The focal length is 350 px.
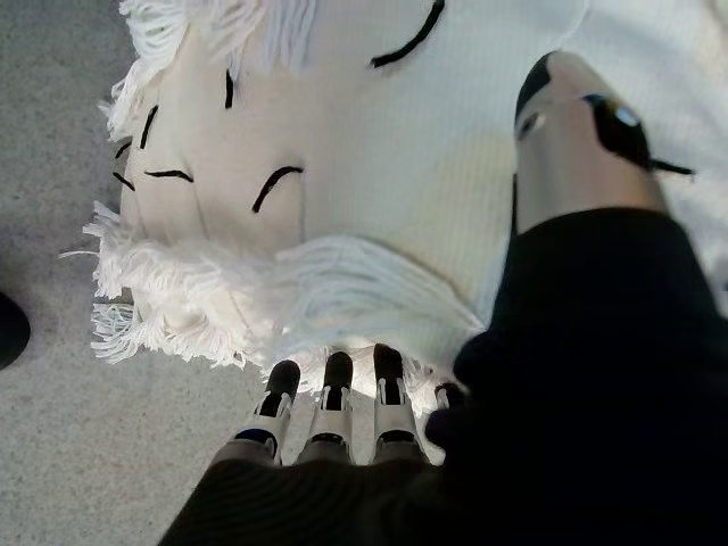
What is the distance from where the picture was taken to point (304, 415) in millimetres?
333

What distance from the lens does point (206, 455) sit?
31.9cm

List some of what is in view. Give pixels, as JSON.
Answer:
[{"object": "cushion", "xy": [342, 172]}]

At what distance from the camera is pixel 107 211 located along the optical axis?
285 mm

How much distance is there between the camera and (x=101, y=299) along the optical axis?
286mm

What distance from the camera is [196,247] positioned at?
0.13 metres

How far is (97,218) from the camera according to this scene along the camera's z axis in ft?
0.94

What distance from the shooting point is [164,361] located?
0.30 metres
